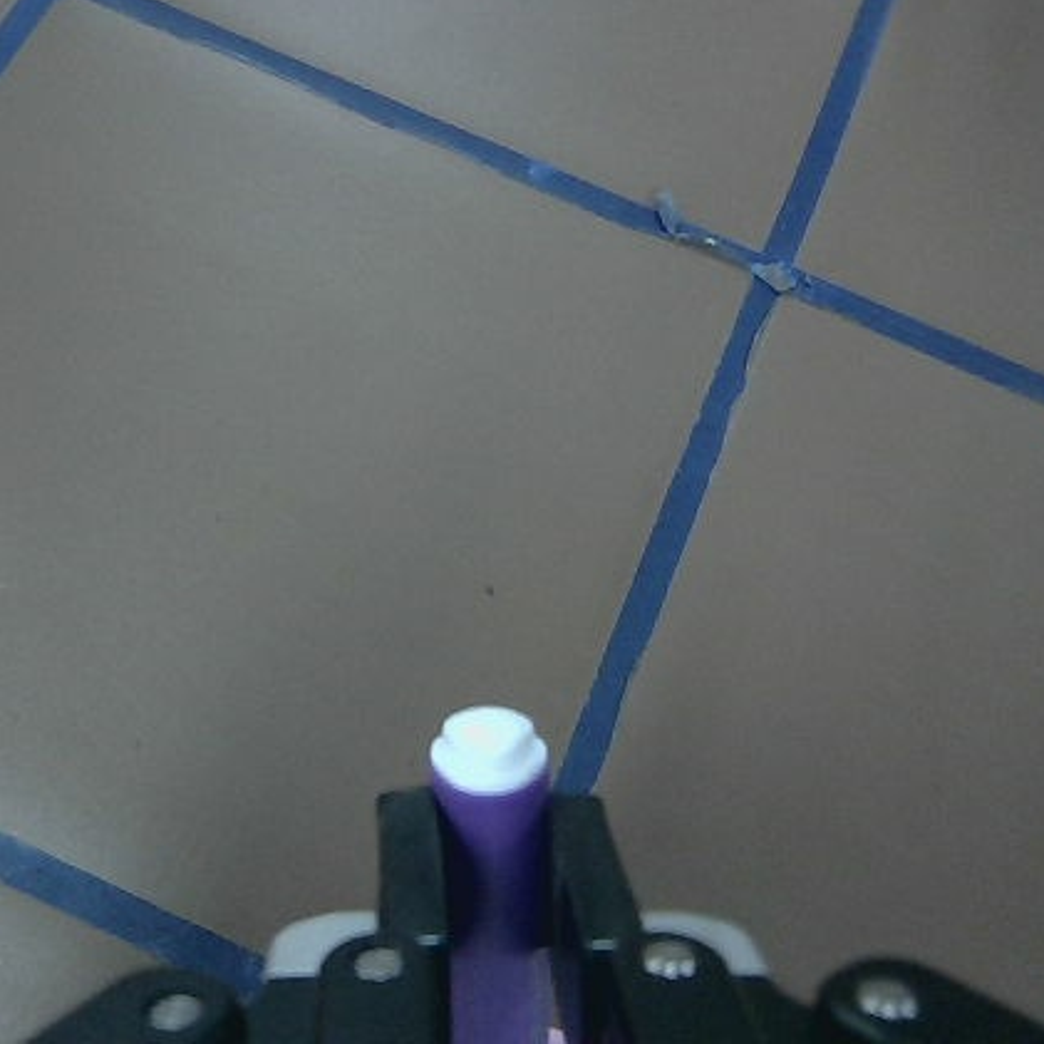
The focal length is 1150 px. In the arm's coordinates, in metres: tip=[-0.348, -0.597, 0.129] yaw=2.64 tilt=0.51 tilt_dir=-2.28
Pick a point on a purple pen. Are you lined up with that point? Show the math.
Purple pen: pixel (489, 856)
Where the gripper would land: (399, 888)
Error right in the image ≈ -0.004 m
Error up in the image ≈ 0.000 m
Image right, in the arm's axes = (cos(yaw), sin(yaw)) = (cos(2.64), sin(2.64)) = (-0.877, 0.481)
Image up, in the arm's axes = (-sin(yaw), cos(yaw)) = (-0.481, -0.877)
Move = error right × image right + error up × image up = -0.004 × (-0.877, 0.481) + 0.000 × (-0.481, -0.877) = (0.004, -0.002) m
New position = tip + move = (-0.348, -0.597) + (0.004, -0.002) = (-0.344, -0.599) m
Length of the move = √(0.004² + (-0.002)²) = 0.004 m
Lined up (within 0.02 m)? 0.004 < 0.02, so yes
